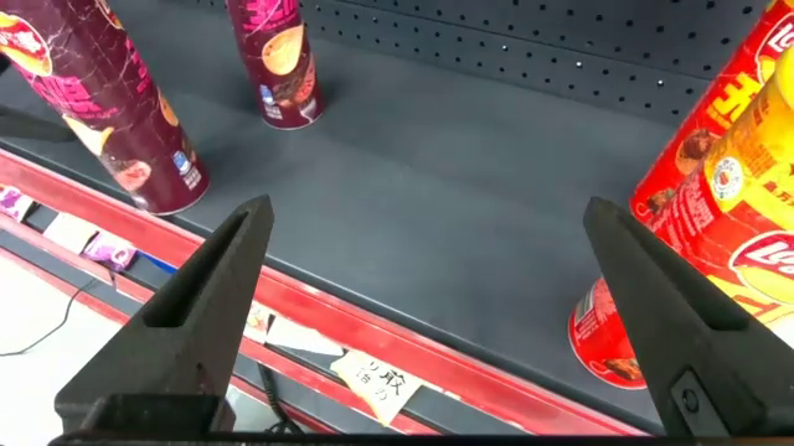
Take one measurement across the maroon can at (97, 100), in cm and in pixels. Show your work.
True size ≈ 6.0 cm
Edges: (70, 125), (142, 61)
Size in pixels = sqrt((142 - 70)^2 + (125 - 61)^2) = 96 px
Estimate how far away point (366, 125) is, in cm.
39.2
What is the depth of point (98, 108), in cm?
23.9
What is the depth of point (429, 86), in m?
0.428
